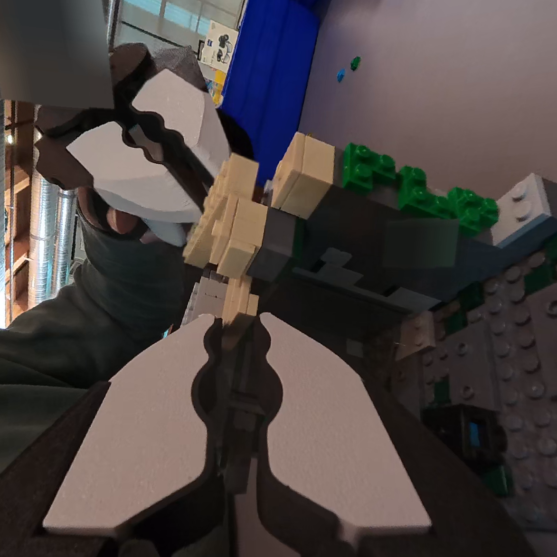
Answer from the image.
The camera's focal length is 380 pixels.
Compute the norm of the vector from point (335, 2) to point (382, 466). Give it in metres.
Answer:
0.603 m
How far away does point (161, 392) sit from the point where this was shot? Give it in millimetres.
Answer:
85 mm
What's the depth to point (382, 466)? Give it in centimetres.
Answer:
7.1 cm
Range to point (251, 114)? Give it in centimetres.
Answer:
51.1 cm
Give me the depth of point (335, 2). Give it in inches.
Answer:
21.6 in
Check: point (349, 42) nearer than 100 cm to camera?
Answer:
Yep
